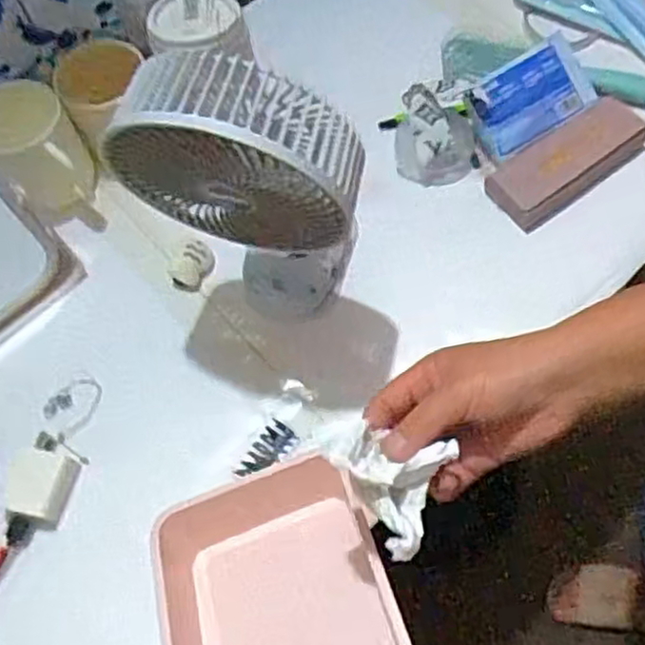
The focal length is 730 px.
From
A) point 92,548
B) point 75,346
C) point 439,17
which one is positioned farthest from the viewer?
point 439,17

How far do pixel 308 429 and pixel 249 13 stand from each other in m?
0.519

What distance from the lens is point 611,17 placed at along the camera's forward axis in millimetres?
782

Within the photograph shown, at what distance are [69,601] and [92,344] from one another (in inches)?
8.51

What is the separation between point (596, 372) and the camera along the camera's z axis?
39.9 centimetres

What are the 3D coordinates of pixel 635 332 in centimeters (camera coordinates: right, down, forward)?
(17.3, 0.6, 39.2)

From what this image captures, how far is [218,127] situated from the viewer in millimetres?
401

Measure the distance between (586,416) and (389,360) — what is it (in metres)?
0.266

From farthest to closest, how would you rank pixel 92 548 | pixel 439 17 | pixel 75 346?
pixel 439 17, pixel 75 346, pixel 92 548

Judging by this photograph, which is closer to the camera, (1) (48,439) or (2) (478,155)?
(1) (48,439)

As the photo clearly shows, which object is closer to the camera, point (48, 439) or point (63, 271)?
point (48, 439)

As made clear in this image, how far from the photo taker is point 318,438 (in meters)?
0.614

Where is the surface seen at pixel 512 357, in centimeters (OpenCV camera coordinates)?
(11.0, 2.0, 41.6)

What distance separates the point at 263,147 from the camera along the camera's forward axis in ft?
1.335

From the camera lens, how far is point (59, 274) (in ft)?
2.294

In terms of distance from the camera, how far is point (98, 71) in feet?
2.451

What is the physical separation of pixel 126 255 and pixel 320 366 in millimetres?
232

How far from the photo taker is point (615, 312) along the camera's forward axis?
402 mm

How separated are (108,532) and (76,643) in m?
0.081

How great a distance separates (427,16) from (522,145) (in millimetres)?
262

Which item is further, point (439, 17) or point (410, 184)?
point (439, 17)

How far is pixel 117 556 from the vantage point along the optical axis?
608 mm

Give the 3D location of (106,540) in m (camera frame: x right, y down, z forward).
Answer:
(-0.171, 0.174, 0.612)
